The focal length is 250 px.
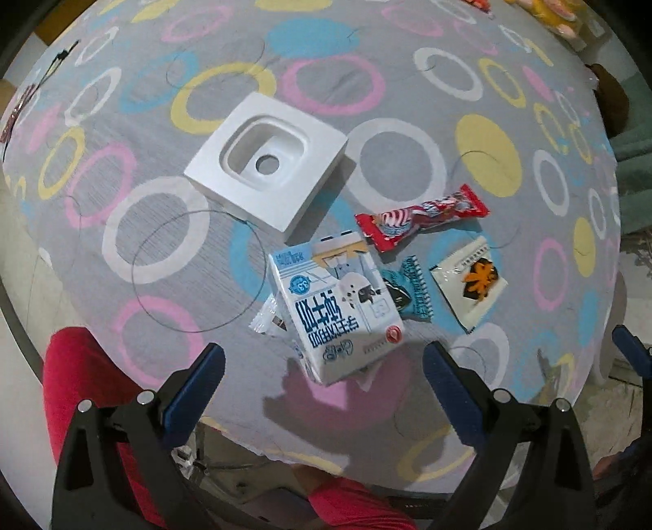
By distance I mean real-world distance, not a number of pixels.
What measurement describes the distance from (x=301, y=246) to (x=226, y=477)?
0.959m

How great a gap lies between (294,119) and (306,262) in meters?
0.127

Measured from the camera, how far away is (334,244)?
0.547ft

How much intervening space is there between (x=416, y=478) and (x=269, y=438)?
202 mm

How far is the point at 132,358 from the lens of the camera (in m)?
0.195

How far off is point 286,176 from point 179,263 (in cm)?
12.2

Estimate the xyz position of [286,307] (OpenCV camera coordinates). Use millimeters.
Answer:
(-24, 22, 160)

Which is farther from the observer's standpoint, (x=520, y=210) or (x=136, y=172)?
(x=520, y=210)

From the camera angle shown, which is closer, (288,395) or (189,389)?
(189,389)

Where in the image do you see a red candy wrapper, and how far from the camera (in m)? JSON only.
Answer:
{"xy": [420, 220], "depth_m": 0.202}

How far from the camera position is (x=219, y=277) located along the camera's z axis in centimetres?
20.3

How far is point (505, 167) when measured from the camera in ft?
0.765

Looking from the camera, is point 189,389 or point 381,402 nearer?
point 189,389

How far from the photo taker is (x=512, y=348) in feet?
0.776

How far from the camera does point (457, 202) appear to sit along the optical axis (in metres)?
0.203

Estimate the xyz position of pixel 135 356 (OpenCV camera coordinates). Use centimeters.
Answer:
(-19.5, 8.6, 19.6)

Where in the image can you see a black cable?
[57, 61]

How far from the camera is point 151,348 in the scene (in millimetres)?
201

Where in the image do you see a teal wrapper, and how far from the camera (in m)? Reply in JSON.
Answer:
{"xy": [412, 292], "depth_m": 0.202}

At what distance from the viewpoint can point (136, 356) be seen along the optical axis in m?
0.196

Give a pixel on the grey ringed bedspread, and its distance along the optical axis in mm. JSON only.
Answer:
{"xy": [122, 326], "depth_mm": 196}

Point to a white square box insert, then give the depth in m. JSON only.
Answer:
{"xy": [267, 163], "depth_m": 0.207}
